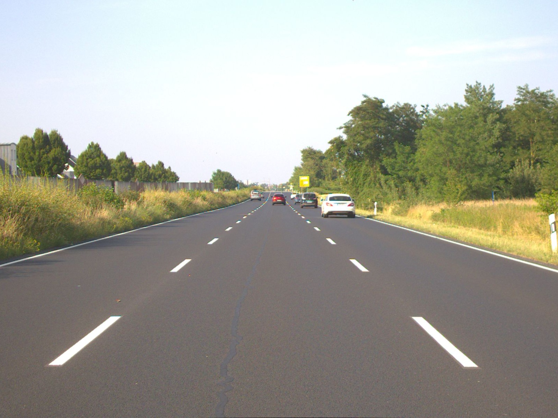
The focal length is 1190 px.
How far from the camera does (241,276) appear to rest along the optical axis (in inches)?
824

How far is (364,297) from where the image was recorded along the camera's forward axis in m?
16.8

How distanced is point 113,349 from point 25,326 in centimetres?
226

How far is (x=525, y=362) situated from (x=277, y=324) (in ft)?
11.7

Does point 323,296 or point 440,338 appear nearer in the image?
point 440,338

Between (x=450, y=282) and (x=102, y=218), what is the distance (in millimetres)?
22244

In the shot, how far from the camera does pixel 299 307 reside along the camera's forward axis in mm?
15448

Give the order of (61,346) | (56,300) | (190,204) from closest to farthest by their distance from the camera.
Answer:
(61,346)
(56,300)
(190,204)

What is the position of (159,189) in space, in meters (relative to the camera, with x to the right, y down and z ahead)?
(-6.71, -1.10, 67.01)

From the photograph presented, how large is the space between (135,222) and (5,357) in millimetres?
35137

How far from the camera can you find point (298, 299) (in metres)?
16.8

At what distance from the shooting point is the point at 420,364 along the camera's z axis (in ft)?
34.8

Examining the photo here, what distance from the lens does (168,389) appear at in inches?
356

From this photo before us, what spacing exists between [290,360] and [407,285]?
8.55 meters

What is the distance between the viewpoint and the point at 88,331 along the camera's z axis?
12900 millimetres

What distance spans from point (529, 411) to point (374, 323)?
18.5ft

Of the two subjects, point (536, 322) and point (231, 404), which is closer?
point (231, 404)

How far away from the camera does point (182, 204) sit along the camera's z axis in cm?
7196

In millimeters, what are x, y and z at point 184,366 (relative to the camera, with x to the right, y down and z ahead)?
(-818, 1360, 10387)

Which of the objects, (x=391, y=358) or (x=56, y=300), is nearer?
(x=391, y=358)

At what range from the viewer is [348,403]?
8.58 metres

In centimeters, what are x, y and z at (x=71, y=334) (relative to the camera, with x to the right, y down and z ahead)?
(-216, 130, 1246)

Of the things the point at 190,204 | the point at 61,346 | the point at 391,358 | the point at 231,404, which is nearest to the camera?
the point at 231,404
